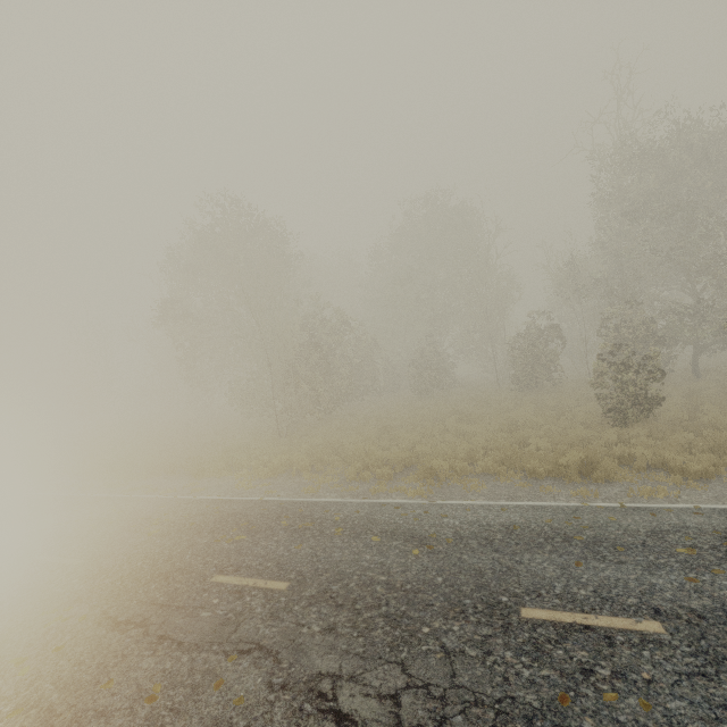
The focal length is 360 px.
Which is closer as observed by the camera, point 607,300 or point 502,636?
point 502,636

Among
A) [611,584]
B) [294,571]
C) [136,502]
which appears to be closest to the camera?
[611,584]

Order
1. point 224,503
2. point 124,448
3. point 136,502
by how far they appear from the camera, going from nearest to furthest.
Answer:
point 224,503 → point 136,502 → point 124,448

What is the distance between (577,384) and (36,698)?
2521 cm

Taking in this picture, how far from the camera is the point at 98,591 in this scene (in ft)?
21.1

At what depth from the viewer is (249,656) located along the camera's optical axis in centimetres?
455

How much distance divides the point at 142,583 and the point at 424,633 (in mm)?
5117

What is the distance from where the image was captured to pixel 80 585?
6684 mm

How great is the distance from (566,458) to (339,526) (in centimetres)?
603

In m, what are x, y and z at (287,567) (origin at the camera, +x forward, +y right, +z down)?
(6.41, -1.33, 3.60)

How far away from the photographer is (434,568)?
585cm

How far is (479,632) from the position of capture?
445cm

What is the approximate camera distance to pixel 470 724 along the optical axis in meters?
3.42

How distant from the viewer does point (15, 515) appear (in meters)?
11.3

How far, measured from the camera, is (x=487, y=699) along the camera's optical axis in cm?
362

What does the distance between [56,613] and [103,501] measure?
6.73 m

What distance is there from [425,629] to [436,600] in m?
0.56

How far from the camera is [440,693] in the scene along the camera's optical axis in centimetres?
375

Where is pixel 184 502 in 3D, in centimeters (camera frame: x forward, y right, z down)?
(1070, -526, 409)

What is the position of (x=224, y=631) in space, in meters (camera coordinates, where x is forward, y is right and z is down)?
(5.04, -1.93, 3.71)

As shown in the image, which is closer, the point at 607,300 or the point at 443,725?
the point at 443,725

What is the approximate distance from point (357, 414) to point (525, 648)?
714 inches

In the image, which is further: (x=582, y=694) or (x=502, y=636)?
(x=502, y=636)
